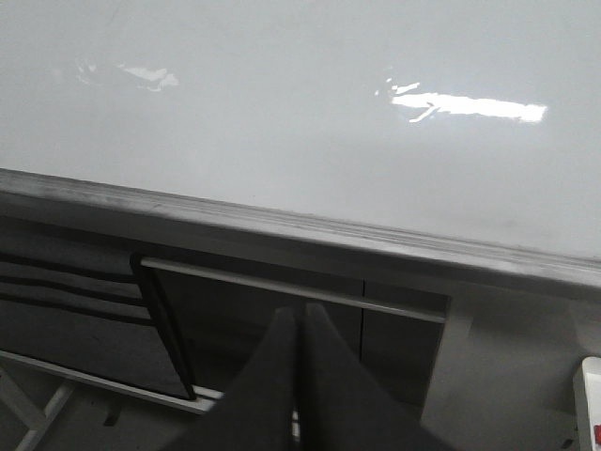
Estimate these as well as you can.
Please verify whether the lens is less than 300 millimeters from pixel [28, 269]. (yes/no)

No

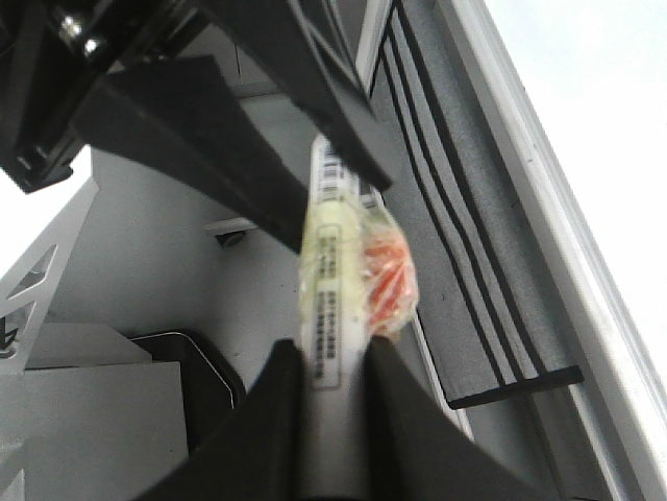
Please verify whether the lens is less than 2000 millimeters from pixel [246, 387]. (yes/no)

Yes

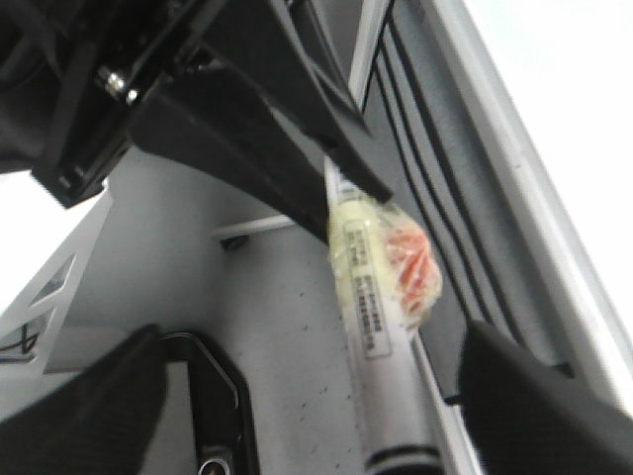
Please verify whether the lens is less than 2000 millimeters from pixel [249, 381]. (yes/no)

Yes

